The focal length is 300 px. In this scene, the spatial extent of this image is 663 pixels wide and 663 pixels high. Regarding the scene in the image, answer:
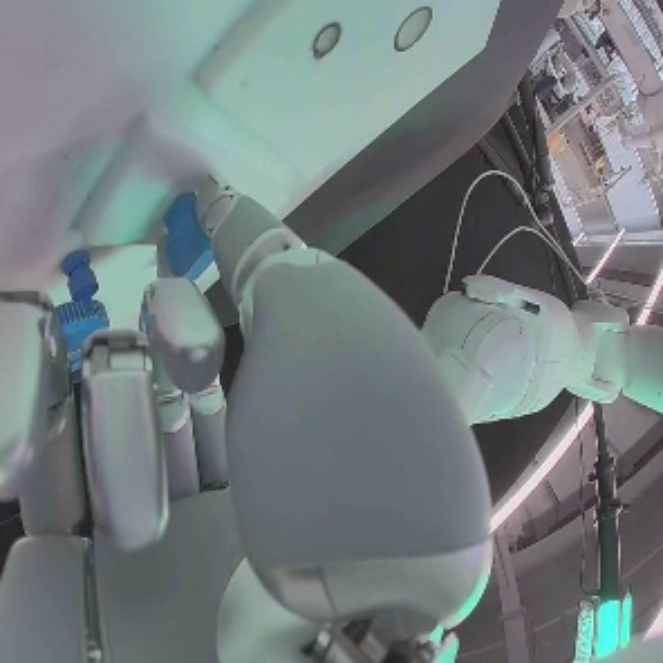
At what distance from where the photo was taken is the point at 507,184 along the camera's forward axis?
0.613 meters

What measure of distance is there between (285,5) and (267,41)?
0.011 meters

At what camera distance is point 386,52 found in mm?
115

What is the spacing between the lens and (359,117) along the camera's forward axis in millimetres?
161

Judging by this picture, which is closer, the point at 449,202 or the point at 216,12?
the point at 216,12

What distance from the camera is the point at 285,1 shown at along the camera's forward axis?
0.218 ft

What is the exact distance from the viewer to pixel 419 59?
139 millimetres

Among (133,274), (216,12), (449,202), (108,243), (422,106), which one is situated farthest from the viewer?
(449,202)

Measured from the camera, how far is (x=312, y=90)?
108mm

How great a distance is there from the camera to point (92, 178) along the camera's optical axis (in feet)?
0.244

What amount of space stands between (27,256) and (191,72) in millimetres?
86

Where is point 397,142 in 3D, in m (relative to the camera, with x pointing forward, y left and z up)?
(0.252, -0.065, 0.132)

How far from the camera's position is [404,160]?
314mm

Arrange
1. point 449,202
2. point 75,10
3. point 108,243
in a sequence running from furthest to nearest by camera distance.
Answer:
point 449,202, point 108,243, point 75,10

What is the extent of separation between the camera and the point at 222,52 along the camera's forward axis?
7.1 centimetres

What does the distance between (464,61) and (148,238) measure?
232 millimetres

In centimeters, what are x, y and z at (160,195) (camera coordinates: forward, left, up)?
(10.2, 6.7, 4.4)

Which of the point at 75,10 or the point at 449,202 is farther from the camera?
the point at 449,202

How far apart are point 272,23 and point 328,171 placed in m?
0.144

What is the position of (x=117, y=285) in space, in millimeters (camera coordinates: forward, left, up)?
(148, 126, 21)

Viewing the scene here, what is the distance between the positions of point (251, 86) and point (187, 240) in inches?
2.17

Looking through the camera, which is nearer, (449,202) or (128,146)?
(128,146)

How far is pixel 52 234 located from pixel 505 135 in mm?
815
